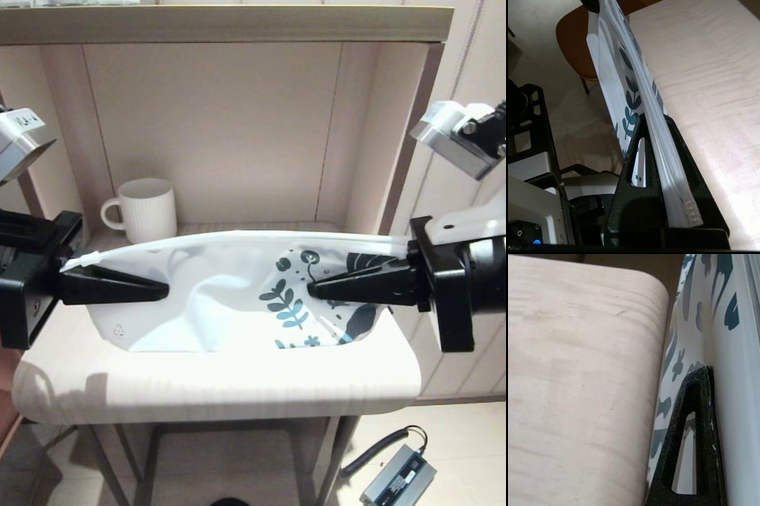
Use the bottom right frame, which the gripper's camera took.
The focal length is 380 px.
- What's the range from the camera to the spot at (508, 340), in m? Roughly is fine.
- Maybe 0.35 metres.
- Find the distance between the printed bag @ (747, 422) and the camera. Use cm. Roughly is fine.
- Approximately 7 centimetres.
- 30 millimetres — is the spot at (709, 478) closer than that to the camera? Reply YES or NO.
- NO.
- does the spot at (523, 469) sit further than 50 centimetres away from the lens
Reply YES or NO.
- NO.
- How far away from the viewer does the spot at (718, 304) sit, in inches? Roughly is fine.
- The depth is 4 inches.
